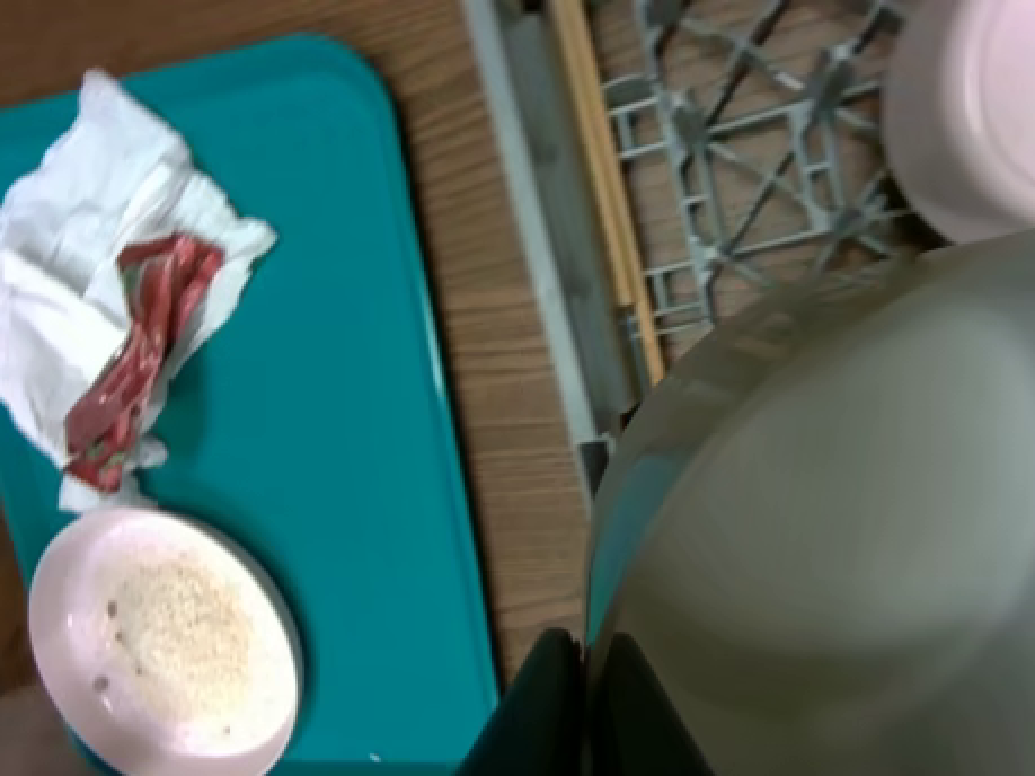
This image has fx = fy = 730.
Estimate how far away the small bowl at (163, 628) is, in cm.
43.0
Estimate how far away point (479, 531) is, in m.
0.39
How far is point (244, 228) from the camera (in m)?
0.38
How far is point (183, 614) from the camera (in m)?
0.43
